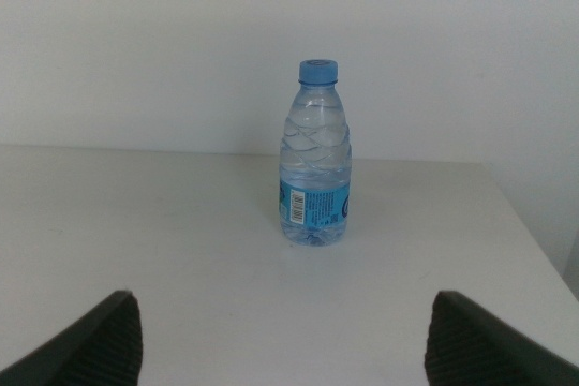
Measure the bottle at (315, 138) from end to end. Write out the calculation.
Real span: about 16.3 cm
Endpoints: (315, 60), (315, 245)
Span in the image = 245 - 60 = 185 px
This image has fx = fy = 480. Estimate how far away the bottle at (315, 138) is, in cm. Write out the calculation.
Depth = focal length * real span / span in the image = 480 * 16.3 / 185 = 42.3 cm
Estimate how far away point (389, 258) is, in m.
0.431
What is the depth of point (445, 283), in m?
0.398
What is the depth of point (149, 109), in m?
0.647
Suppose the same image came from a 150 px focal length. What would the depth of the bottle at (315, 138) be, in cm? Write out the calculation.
Depth = focal length * real span / span in the image = 150 * 16.3 / 185 = 13.2 cm
